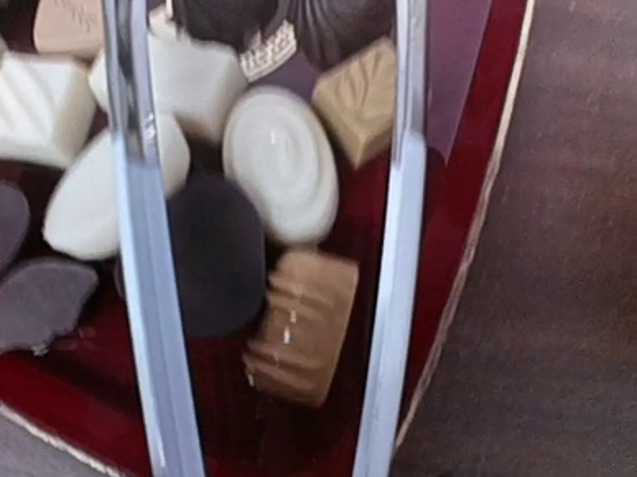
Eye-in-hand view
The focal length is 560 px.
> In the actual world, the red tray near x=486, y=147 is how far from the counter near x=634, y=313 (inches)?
Around 2.5in
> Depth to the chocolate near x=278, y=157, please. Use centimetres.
Around 12.1cm
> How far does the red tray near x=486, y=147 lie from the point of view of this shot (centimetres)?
Around 11.6cm
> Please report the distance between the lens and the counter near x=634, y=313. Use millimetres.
Around 120mm
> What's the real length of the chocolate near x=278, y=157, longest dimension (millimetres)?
Around 35mm
